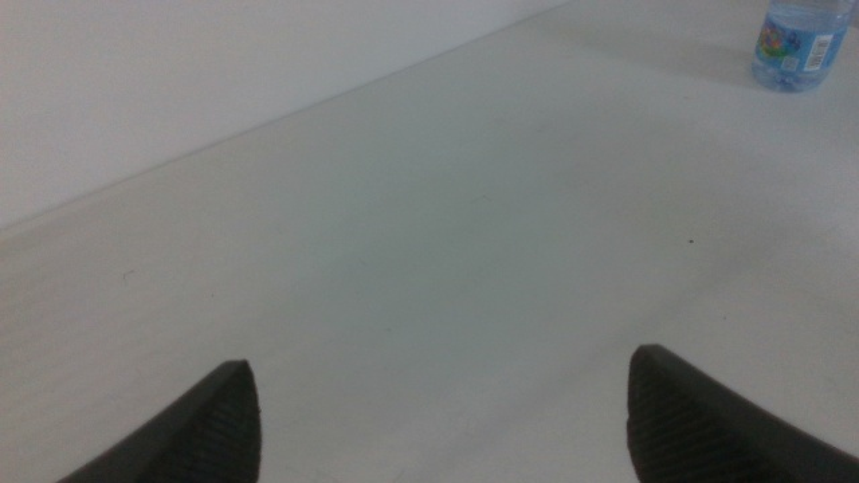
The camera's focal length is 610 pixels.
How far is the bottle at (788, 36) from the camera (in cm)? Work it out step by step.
Physical span ≈ 6.6 cm
Opposite edges: (761, 27), (838, 53)
Span in the image = √((838 − 761)² + (53 − 27)²) = 81 px
Depth = focal length × physical span / span in the image = 610 × 6.6 / 81 = 49.7 cm
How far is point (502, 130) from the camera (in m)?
0.563
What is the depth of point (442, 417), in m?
0.361
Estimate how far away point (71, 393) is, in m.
0.401
